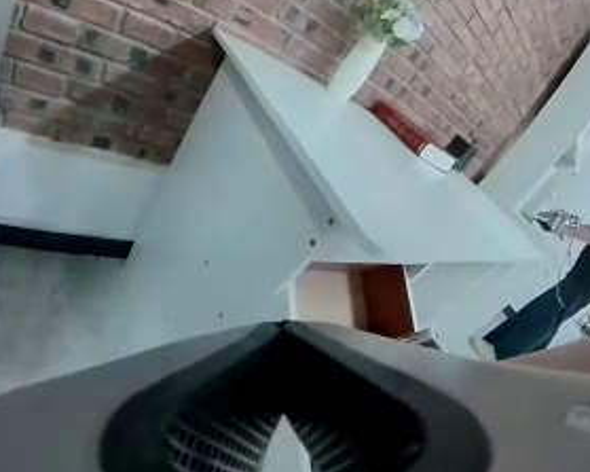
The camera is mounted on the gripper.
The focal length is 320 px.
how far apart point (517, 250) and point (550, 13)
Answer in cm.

~116.4 cm

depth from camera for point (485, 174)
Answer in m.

~1.842 m

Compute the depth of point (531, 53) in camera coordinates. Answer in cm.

~115.2 cm

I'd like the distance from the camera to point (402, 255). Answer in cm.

~29.2 cm

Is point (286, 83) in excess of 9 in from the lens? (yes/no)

yes

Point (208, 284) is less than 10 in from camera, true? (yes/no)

no

